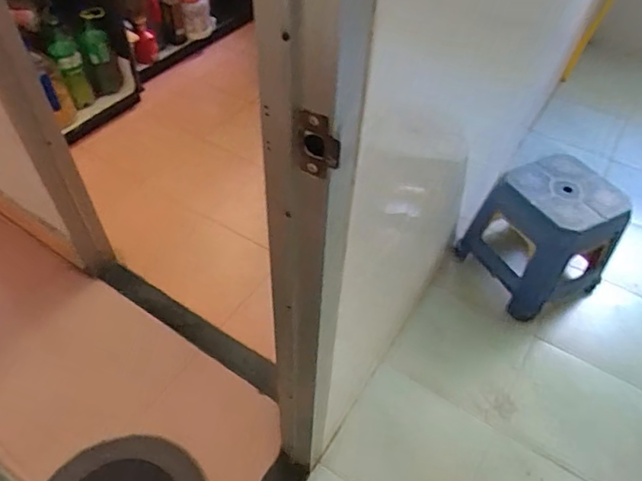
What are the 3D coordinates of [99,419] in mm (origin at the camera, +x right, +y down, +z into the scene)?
(-516, 418, 1132)

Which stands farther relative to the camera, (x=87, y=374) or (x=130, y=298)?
(x=130, y=298)

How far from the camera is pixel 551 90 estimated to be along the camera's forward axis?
1969 millimetres

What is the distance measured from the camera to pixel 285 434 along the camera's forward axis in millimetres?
1137

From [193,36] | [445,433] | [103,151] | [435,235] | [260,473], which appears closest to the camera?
[260,473]

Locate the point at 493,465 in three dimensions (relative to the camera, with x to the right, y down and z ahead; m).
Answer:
(0.396, 0.517, 1.163)

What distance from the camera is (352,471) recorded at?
1.143 meters

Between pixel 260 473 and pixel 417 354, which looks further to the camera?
pixel 417 354

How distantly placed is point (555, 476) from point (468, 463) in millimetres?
187

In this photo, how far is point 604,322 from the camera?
1.427 meters

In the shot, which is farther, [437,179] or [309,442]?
[437,179]

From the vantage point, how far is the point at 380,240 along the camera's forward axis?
141.1 centimetres

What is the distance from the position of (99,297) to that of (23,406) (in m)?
0.342

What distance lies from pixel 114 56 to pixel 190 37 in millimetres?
465

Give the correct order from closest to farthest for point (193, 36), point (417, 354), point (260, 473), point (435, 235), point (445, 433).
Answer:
point (260, 473), point (445, 433), point (417, 354), point (435, 235), point (193, 36)

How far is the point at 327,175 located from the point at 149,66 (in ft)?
6.538

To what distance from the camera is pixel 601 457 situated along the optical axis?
46.36 inches

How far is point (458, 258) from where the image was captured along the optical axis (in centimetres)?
152.0

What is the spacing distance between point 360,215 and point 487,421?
0.595 m

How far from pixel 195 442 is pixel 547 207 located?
1021 mm

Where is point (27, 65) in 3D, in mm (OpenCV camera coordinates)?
(-594, -355, 978)

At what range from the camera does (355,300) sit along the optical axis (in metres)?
1.298

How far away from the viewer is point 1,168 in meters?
1.464
